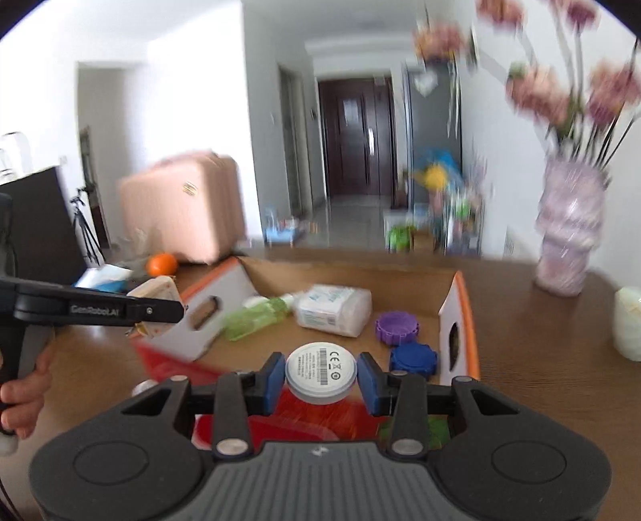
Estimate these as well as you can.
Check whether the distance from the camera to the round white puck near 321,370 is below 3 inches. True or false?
False
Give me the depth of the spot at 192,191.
Somewhere near 53.6 centimetres.
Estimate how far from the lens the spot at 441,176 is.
Depth: 221.9 centimetres.
